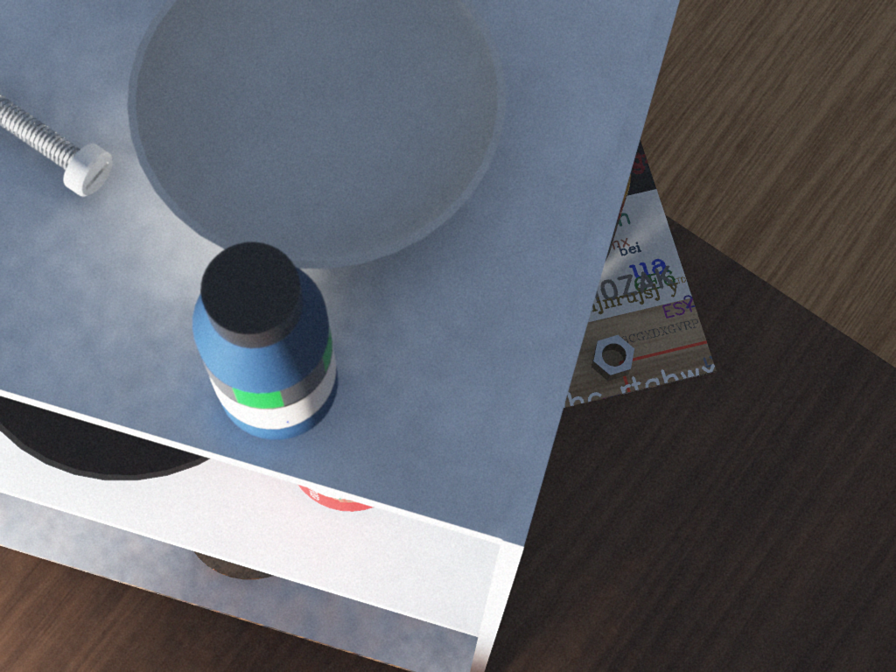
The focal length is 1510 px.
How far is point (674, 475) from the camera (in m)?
1.017
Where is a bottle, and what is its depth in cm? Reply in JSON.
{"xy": [265, 341], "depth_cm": 46.0}
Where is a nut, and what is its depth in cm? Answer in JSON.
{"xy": [618, 346], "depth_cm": 103.5}
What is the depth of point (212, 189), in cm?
55.8
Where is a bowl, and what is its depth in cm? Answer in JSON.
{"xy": [317, 120], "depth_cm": 57.6}
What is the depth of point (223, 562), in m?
0.978
